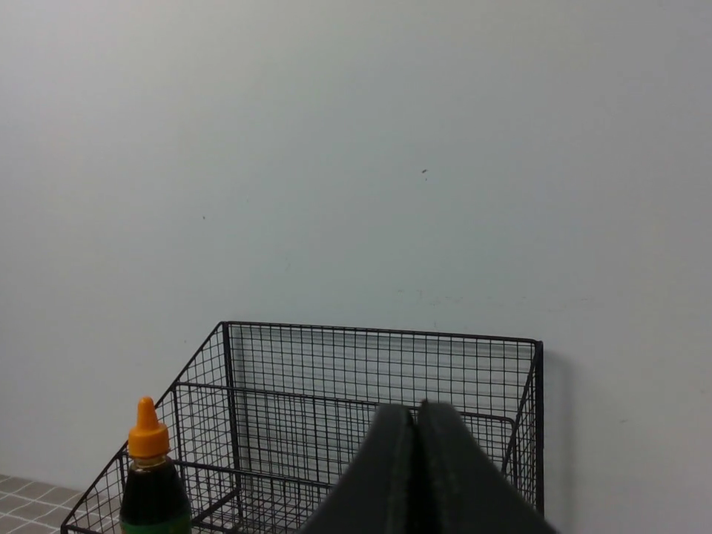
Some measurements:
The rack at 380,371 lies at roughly 0.684 metres from the camera.
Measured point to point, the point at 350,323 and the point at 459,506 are 0.611 metres apart.
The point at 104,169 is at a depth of 0.806 metres.
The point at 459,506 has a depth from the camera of 0.080 metres.
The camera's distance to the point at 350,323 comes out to 0.690 metres.
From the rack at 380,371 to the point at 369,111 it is 0.258 metres.
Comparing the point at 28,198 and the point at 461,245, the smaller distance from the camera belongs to the point at 461,245.
